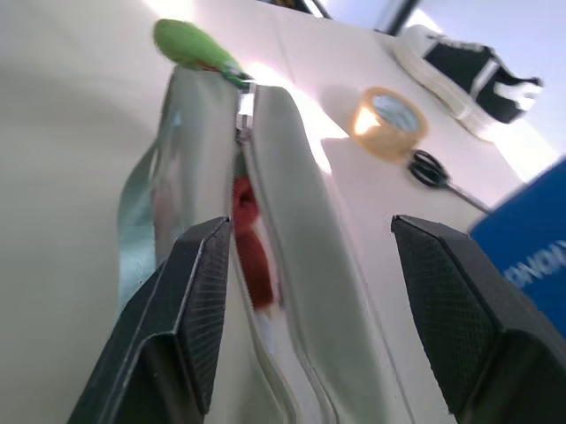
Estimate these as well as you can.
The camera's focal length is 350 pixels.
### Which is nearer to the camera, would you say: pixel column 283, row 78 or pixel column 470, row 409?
Comparing how far pixel column 283, row 78 and pixel column 470, row 409 are from the camera, the nearer is pixel column 470, row 409.

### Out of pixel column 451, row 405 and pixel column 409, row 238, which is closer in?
Of pixel column 451, row 405 and pixel column 409, row 238, the camera is closer to pixel column 451, row 405.

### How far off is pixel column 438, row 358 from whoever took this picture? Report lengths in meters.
The image puts pixel column 438, row 358 at a depth of 0.07 meters.

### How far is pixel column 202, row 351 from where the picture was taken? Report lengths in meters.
Pixel column 202, row 351 has a depth from the camera of 0.07 meters.

